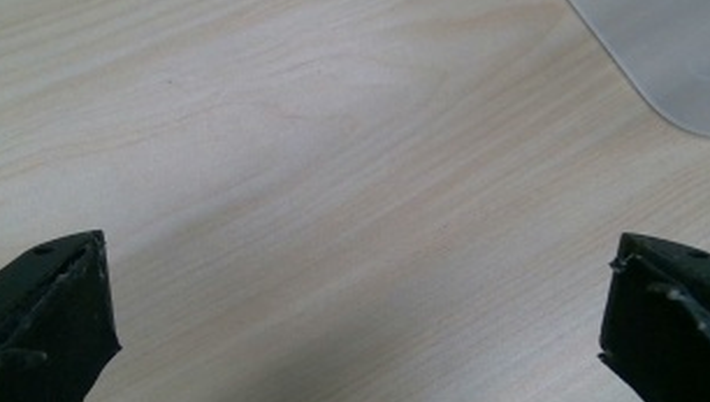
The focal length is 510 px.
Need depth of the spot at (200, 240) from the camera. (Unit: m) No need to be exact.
0.16 metres
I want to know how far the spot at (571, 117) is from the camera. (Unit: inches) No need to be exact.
7 inches
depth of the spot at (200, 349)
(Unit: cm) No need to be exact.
15 centimetres
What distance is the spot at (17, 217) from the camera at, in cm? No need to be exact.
15 centimetres
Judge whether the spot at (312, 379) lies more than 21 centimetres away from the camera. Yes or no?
no
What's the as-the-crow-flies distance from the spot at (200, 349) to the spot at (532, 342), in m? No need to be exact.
0.10 metres
